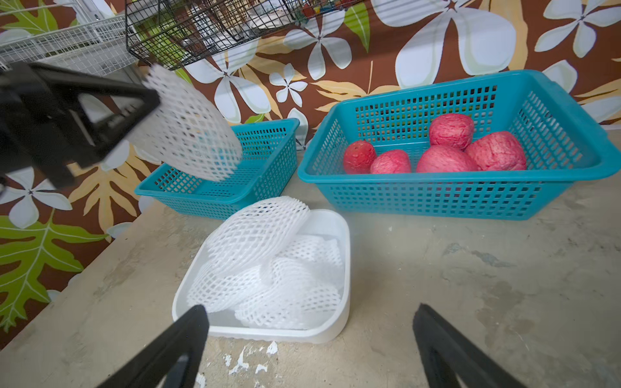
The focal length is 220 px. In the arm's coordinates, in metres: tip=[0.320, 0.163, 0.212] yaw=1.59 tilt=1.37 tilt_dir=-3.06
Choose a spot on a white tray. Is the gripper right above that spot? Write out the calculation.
White tray: at (326, 224)
Where the gripper would land: below the picture
Error right in the picture ≈ -0.020 m
Error up in the picture ≈ 0.191 m
Picture right, in the arm's axes = (cos(yaw), sin(yaw)) = (cos(1.59), sin(1.59)) = (-0.019, 1.000)
Picture up, in the arm's axes = (-sin(yaw), cos(yaw)) = (-1.000, -0.019)
Move = error right × picture right + error up × picture up = -0.020 × (-0.019, 1.000) + 0.191 × (-1.000, -0.019) = (-0.191, -0.024) m
Goal = tip + move = (0.320, 0.163) + (-0.191, -0.024) = (0.129, 0.139) m
Distance to move = √((-0.191)² + (-0.024)²) = 0.193 m
Lined up (within 0.02 m)? 0.193 ≥ 0.02, so no
